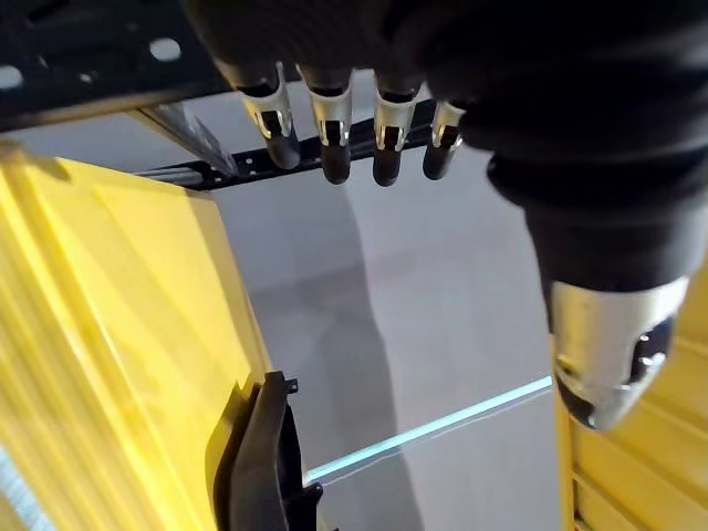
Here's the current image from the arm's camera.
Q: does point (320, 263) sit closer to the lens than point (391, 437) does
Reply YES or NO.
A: YES
